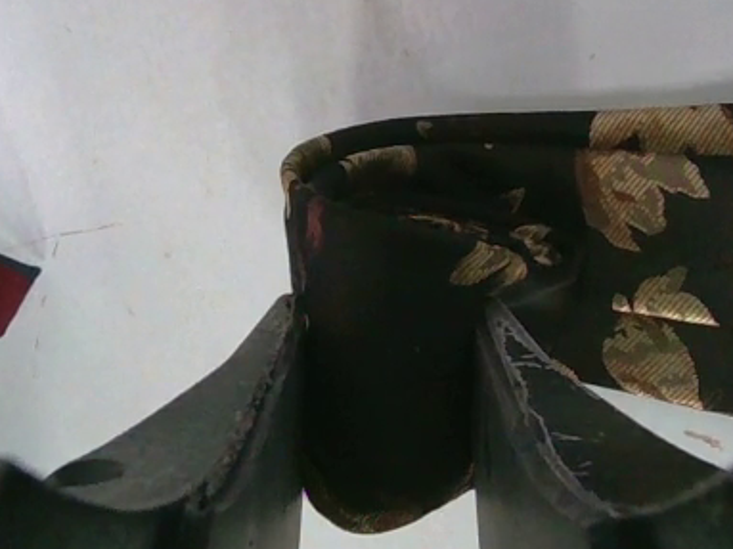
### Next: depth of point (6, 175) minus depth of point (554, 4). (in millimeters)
Point (6, 175) is farther by 100 mm.

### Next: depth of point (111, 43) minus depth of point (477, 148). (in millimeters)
Point (111, 43) is farther by 57 mm.

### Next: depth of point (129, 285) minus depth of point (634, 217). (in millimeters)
Point (129, 285) is farther by 89 mm.

